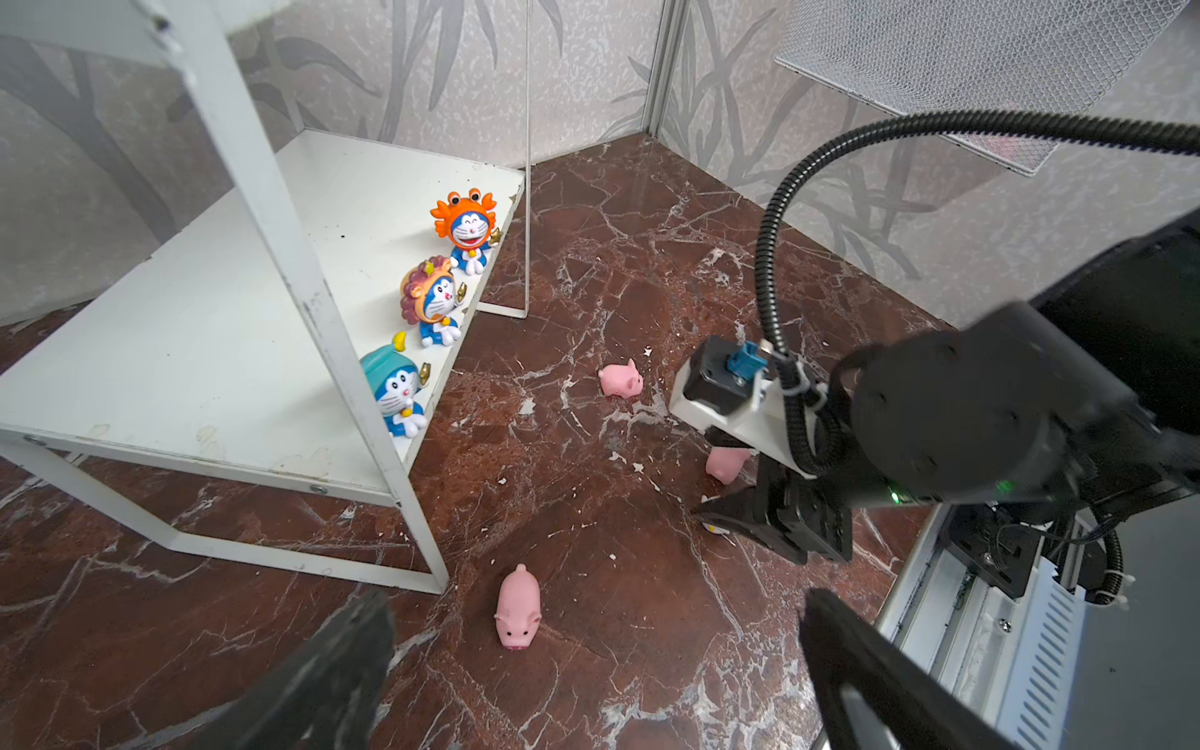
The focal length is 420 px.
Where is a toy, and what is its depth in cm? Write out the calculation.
Location: (427, 287)
Edges: (425, 261), (433, 344)
Size in pixels = √((433 − 425)² + (344 − 261)²) = 83 px
Real size ≈ 4.7 cm
Depth = focal length × real size ÷ size in pixels = 420 × 4.7 ÷ 83 = 23.8 cm
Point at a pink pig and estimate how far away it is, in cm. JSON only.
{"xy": [519, 607], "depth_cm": 29.9}
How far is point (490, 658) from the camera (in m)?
0.301
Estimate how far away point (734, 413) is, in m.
0.237
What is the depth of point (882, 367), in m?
0.172
